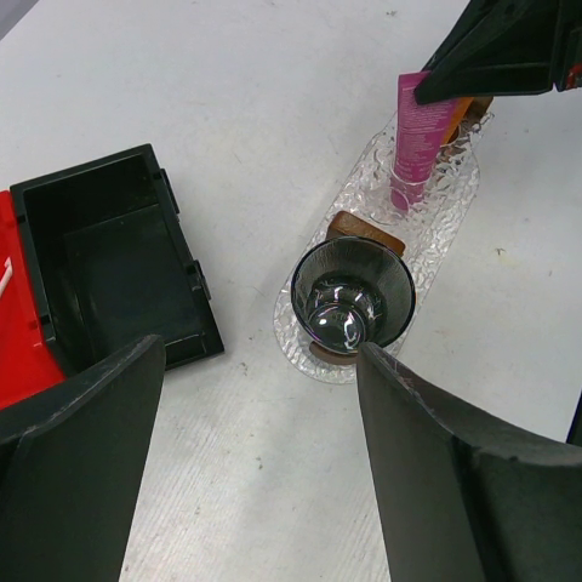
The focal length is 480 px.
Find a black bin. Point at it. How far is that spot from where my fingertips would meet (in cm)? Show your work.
Where the fingertips would meet: at (258, 351), depth ≈ 14.9 cm
Black bin: at (115, 275), depth ≈ 44.0 cm
Forward = object depth − fingertip depth = 44.0 − 14.9 = 29.1 cm
Right of the fingertips ≈ -14.1 cm
Down from the fingertips ≈ -3.6 cm
Total distance = √(forward² + right² + down²) = √(29.1² + (-14.1)² + (-3.6)²) = 32.5 cm
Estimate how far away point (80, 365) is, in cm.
37.3
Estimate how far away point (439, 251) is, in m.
0.448
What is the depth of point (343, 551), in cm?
36.6
